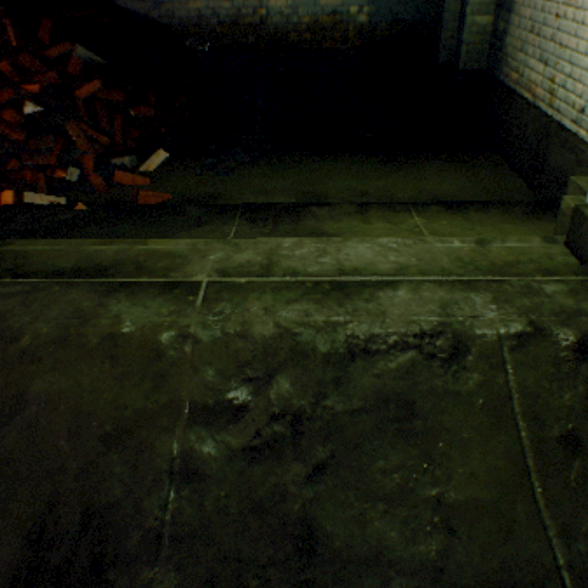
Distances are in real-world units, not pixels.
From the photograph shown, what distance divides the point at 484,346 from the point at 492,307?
9.5 inches

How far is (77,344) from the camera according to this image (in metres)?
2.27

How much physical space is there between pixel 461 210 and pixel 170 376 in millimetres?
2653

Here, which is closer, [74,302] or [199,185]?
[74,302]

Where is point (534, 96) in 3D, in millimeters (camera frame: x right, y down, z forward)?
(2052, -1692, 4715)

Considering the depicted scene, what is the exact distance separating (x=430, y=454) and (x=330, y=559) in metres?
0.51

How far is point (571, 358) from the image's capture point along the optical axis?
2216mm

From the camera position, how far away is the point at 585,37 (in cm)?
385

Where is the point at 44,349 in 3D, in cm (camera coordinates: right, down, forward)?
(-101, 22, 226)

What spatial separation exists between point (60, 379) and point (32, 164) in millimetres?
3514

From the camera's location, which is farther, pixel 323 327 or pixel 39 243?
pixel 39 243

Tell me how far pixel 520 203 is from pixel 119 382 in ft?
10.6

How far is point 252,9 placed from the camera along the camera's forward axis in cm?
625

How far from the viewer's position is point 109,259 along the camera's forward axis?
280 cm

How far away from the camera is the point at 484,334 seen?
2.26m

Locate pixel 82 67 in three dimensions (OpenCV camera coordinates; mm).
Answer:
(-2114, -2272, 5415)

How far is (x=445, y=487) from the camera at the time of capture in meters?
1.98

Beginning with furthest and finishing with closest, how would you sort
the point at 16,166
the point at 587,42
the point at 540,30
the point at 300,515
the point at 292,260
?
the point at 16,166 > the point at 540,30 > the point at 587,42 > the point at 292,260 > the point at 300,515

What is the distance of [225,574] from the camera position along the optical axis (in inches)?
70.3

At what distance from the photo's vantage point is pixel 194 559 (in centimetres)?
182

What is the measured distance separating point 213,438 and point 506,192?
11.6ft

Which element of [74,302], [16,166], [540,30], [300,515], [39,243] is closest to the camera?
[300,515]
